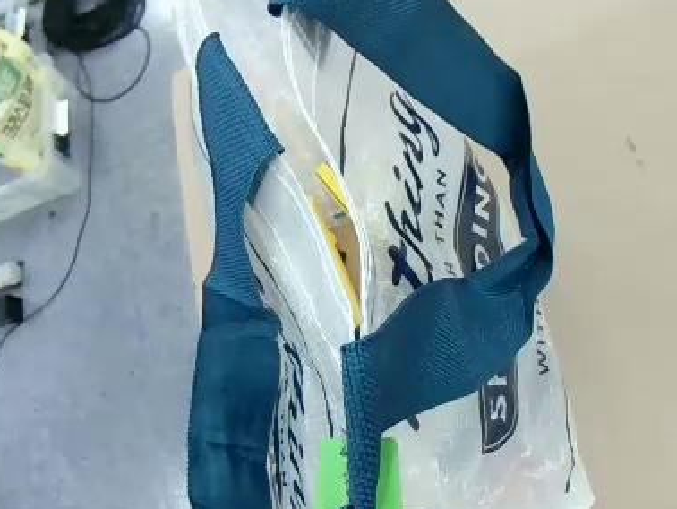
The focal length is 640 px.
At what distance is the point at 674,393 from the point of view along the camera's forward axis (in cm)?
36.1

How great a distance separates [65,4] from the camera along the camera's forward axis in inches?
71.95

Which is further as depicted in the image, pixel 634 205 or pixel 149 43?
pixel 149 43

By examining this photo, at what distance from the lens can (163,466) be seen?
1.43m

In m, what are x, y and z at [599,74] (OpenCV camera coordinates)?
(0.185, -0.133, 0.428)

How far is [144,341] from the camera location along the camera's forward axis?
1521mm

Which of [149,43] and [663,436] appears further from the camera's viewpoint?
[149,43]

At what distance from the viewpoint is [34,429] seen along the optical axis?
157.9cm

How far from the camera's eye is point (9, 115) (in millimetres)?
1455

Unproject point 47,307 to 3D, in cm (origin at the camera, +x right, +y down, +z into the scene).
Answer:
(-79.4, 13.1, 164.1)

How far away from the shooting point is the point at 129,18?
1.74 meters

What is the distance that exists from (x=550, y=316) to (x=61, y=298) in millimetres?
1518

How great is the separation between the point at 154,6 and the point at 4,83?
1.692 feet

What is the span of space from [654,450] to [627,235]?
5.55 inches

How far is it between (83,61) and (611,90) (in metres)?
1.73

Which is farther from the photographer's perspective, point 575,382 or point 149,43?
point 149,43

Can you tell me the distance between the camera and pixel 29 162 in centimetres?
153.0

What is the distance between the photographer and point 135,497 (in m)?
1.44

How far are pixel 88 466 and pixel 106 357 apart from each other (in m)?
0.28

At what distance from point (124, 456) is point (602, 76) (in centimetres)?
141.1

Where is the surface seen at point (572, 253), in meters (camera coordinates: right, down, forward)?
(0.152, -0.002, 0.402)
